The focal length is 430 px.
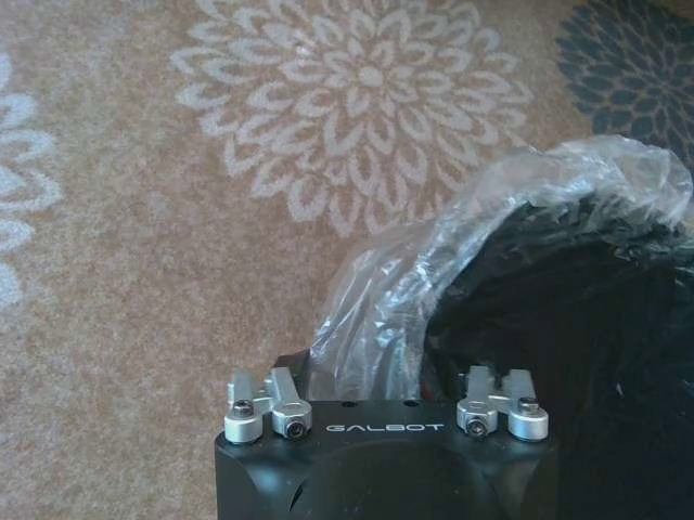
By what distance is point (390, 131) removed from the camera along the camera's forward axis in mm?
509

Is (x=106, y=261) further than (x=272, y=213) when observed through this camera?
No

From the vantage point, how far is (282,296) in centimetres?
41.7

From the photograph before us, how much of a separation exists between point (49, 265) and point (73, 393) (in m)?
0.116

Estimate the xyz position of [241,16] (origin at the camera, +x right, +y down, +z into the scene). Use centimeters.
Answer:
(-13.0, -30.2, 51.4)

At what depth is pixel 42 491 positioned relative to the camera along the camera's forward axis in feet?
1.071

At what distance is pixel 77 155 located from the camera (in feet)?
1.363

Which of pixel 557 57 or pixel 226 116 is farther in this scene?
pixel 557 57

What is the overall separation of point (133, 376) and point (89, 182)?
0.632ft

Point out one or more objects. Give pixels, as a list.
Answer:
- clear liner [434, 294]

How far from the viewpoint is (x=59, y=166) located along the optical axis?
408 mm

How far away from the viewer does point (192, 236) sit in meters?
0.416

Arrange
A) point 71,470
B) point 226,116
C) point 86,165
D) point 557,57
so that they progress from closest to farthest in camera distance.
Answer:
point 71,470 → point 86,165 → point 226,116 → point 557,57

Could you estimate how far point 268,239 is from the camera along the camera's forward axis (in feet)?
1.418

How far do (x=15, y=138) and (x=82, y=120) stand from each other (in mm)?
61

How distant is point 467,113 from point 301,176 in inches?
9.48

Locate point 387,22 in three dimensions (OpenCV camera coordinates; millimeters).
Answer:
(52, -325, 566)

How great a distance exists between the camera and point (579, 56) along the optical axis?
632 mm
